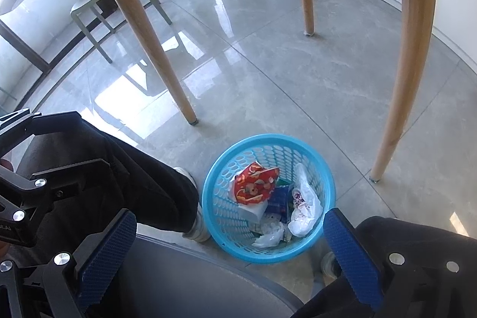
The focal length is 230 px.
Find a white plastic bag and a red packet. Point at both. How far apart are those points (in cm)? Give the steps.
White plastic bag: pixel (308, 208), depth: about 46.4 cm
Red packet: pixel (255, 182), depth: about 54.8 cm
Difference in the image plane: about 11.5 cm
Depth difference = 54.8 - 46.4 = 8.4 cm
Distance = sqrt(difference in the image plane^2 + depth difference^2) = sqrt(11.5^2 + 8.4^2) = 14.2 cm
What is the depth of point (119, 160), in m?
0.383
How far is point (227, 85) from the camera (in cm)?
92.3
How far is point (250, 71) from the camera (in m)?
0.920
